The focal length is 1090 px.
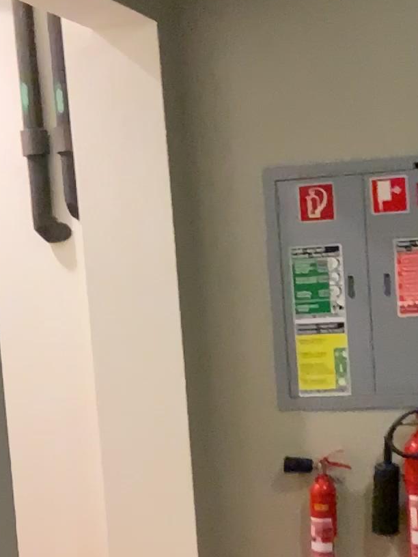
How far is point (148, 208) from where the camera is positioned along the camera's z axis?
4.24 metres

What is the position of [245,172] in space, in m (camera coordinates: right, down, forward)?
(0.15, -0.41, 4.29)

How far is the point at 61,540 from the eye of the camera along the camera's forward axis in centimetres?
466

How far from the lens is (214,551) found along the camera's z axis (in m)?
4.38

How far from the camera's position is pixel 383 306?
4.12 metres

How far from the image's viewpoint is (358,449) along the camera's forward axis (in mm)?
4177

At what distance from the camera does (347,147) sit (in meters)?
4.15

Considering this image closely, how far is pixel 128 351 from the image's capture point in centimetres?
430

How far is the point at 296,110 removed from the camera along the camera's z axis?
4.21 metres

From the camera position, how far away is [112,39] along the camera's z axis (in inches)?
165
